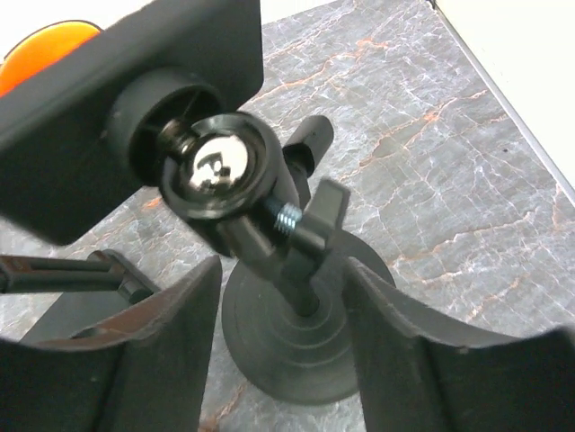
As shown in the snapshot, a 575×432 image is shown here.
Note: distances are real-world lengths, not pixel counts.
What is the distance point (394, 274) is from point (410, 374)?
167 mm

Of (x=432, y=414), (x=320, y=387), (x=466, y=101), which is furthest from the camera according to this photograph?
(x=466, y=101)

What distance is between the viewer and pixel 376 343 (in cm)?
9.5

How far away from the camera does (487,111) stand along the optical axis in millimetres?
269

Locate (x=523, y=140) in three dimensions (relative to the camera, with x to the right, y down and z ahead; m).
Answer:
(0.173, -0.055, 0.254)

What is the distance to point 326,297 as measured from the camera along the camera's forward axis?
213 millimetres

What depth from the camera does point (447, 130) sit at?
0.267 m

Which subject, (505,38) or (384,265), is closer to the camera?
(384,265)

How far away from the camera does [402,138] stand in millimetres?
271

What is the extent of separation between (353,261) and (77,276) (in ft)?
0.522

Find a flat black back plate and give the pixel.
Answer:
(109,100)

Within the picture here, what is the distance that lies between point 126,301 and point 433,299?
0.200 metres

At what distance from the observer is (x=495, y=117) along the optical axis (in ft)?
0.870

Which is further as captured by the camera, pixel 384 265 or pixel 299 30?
pixel 299 30

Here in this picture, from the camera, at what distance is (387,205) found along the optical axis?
25.0 cm

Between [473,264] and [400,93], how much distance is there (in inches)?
5.88

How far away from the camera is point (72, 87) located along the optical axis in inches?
3.07

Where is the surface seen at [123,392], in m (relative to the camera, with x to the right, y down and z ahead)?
(-0.029, 0.031, 0.061)
